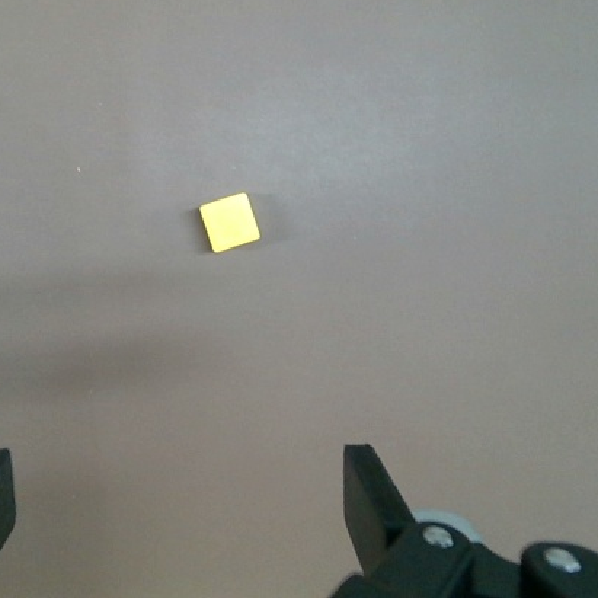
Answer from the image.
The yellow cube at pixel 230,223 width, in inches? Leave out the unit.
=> 2.0
